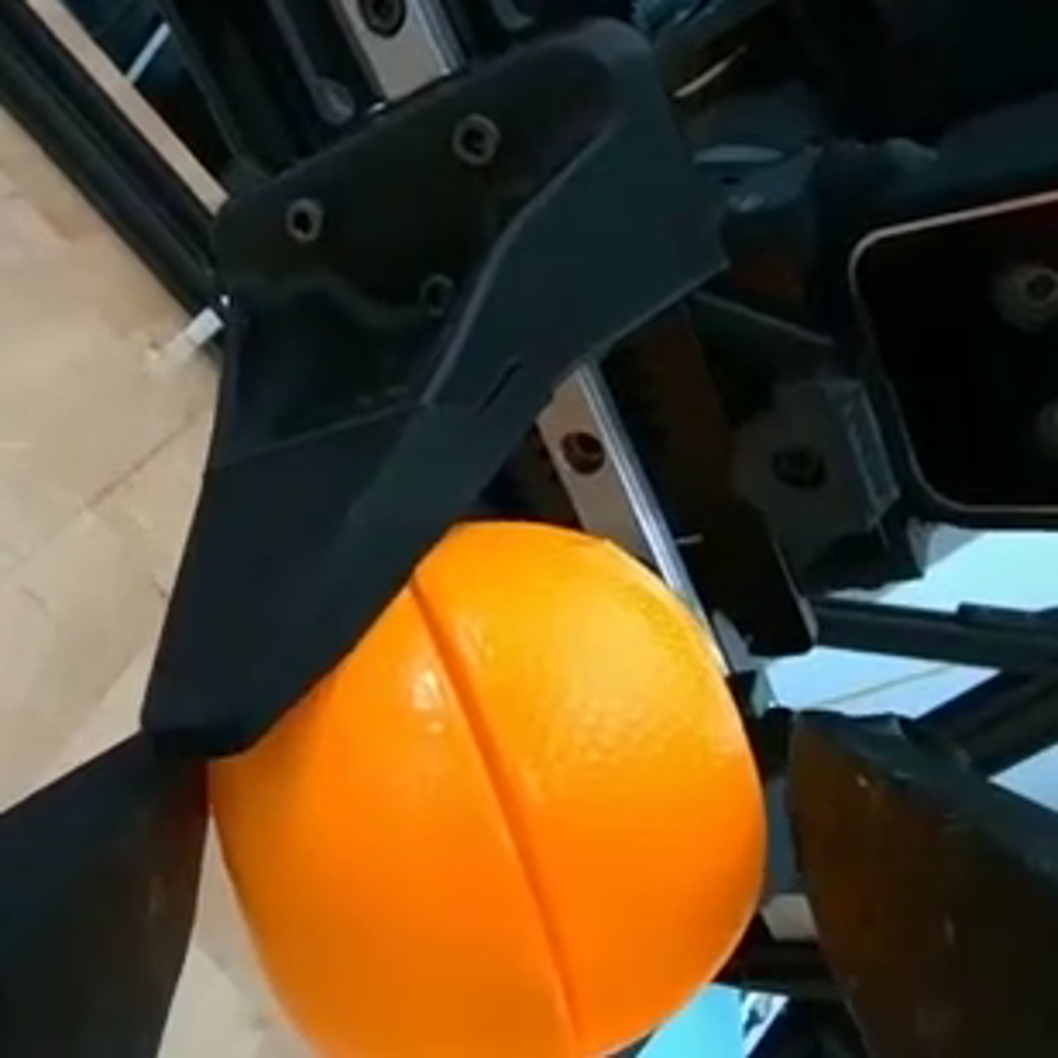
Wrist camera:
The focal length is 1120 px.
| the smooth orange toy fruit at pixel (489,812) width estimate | 5 cm. |
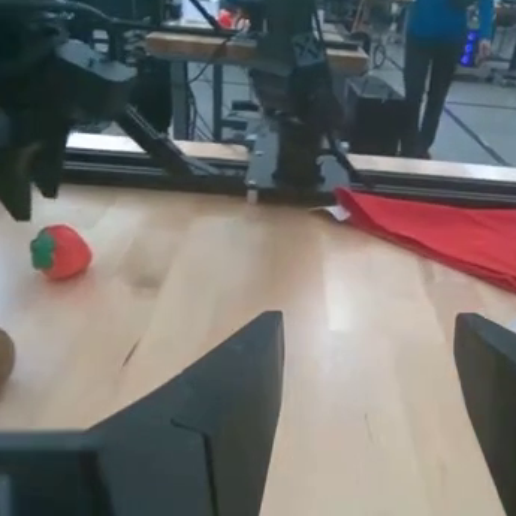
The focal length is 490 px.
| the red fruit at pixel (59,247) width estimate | 4 cm. |
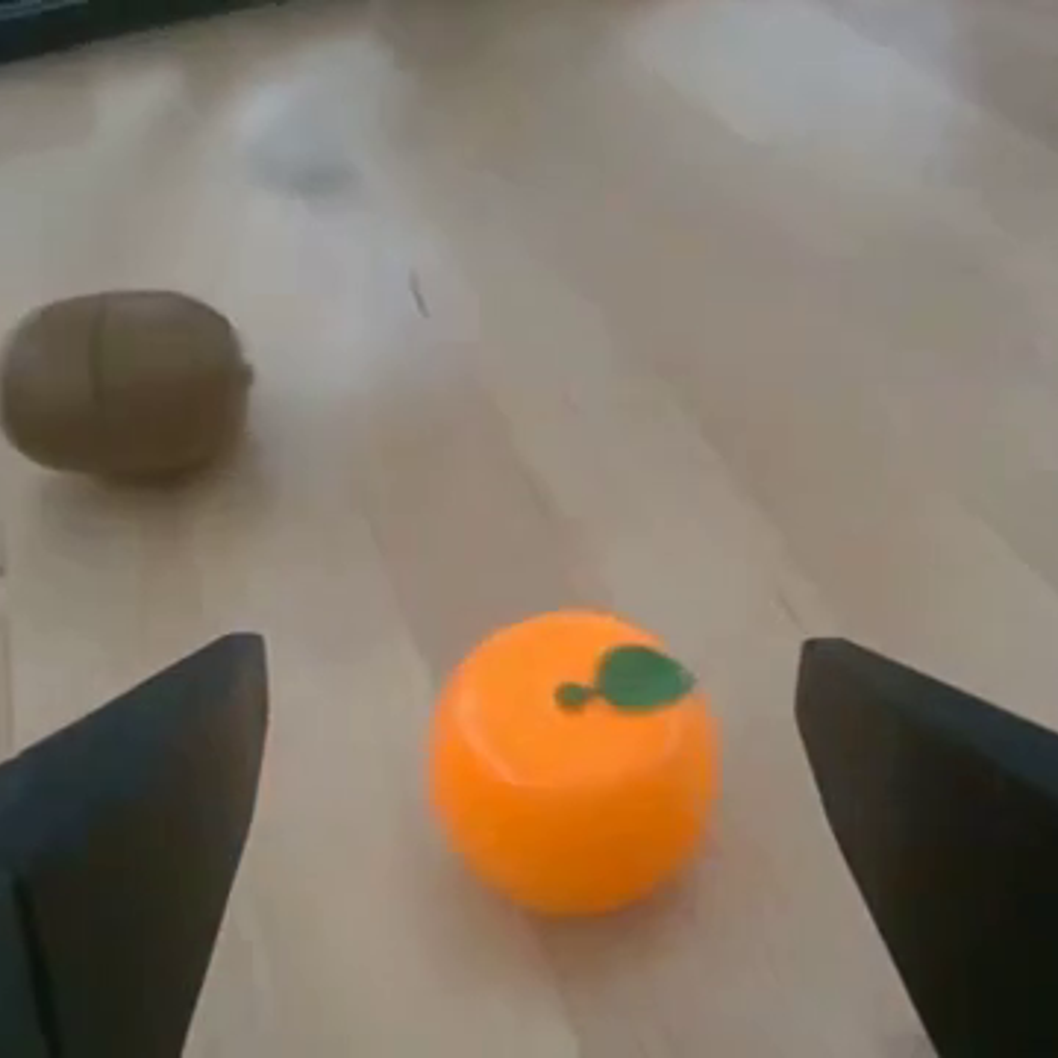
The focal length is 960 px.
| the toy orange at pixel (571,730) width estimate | 5 cm. |
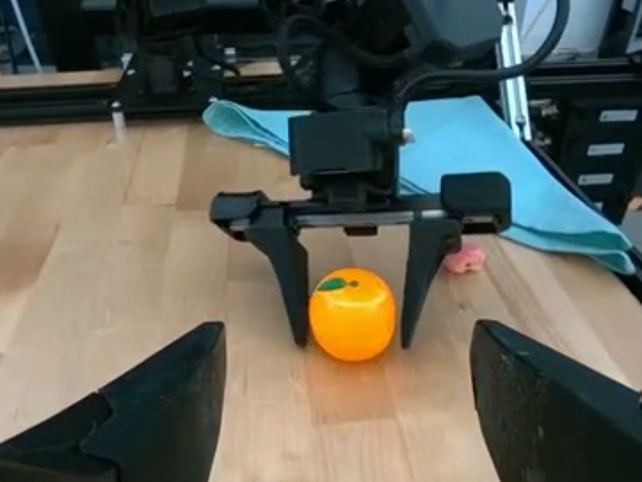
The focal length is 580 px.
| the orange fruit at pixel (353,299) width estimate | 5 cm. |
